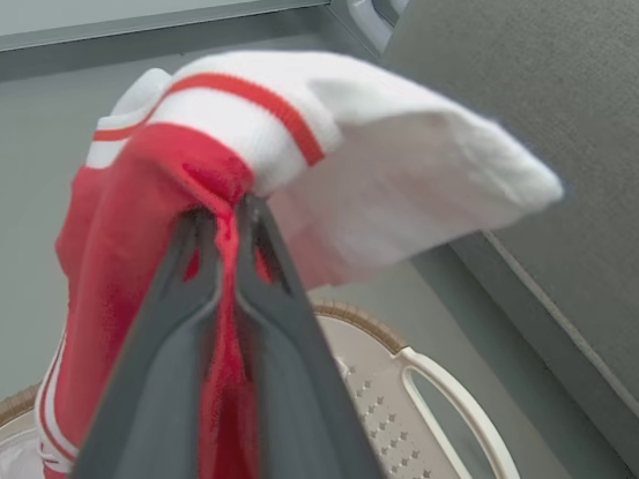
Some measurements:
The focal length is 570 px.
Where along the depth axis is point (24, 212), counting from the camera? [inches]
Approx. 20.2 in.

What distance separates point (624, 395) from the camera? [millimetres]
Approx. 450 mm.

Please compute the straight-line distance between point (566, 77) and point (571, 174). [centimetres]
Approx. 6.6 cm.

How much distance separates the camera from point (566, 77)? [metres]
Approx. 0.403 m.

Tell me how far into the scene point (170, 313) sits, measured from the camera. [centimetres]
Approx. 7.4 cm.

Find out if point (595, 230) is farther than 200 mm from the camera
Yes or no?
Yes.

